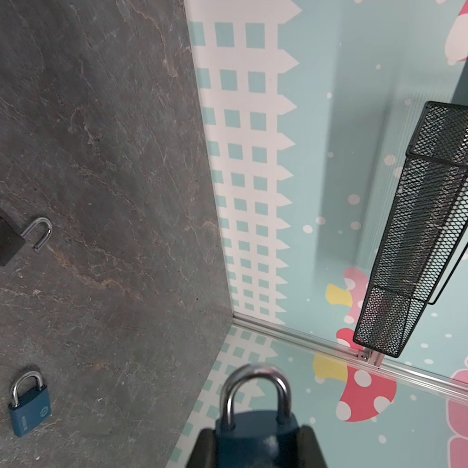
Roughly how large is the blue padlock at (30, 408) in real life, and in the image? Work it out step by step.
Real span ≈ 6.1 cm
Edges: (23, 373), (34, 428)
Apparent span = √((34 - 23)² + (428 - 373)²) = 56 px
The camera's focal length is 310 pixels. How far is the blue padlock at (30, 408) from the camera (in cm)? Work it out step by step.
Distance = focal length × real span / apparent span = 310 × 6.1 / 56 = 33.8 cm
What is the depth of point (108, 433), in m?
0.49
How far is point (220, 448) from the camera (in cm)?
8.1
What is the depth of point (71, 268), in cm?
35.3
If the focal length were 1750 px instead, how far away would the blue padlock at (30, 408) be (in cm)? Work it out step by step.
Distance = focal length × real span / apparent span = 1750 × 6.1 / 56 = 190.6 cm
